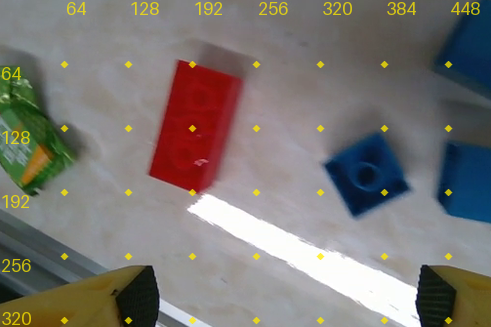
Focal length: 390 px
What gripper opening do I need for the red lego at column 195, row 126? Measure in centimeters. 3.5cm
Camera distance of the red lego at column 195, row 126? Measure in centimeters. 19.9cm
